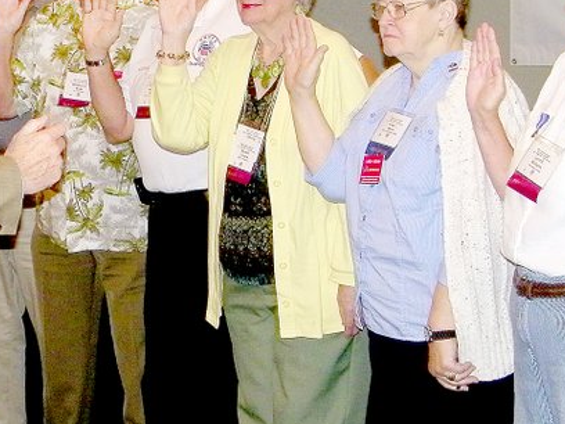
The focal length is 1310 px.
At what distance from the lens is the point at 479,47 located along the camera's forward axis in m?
2.93

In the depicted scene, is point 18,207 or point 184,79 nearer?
point 18,207

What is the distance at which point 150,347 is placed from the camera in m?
3.91

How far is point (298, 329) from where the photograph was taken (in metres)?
3.29

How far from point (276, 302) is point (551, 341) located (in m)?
0.93

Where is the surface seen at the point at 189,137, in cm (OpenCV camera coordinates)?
(-25, -20, 350)

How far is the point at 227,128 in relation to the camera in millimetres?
3400

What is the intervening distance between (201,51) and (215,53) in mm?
217

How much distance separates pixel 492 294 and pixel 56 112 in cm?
173

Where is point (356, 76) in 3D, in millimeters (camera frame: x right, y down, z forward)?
(188, -343, 3346)

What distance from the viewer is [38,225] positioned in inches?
168

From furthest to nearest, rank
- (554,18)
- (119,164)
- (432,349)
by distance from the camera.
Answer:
1. (554,18)
2. (119,164)
3. (432,349)

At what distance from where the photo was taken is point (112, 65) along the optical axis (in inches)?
156

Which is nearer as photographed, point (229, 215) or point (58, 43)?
point (229, 215)

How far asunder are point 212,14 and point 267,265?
88 cm

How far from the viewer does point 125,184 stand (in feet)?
13.4

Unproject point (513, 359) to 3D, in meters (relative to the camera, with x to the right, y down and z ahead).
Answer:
(0.52, 0.33, 2.97)

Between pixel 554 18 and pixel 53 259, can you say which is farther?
pixel 554 18

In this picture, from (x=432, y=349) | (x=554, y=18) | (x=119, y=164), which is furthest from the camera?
(x=554, y=18)

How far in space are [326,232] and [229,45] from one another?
61cm

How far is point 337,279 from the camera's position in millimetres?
3280

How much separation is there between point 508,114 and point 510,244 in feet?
1.37

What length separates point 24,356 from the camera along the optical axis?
4.75 m
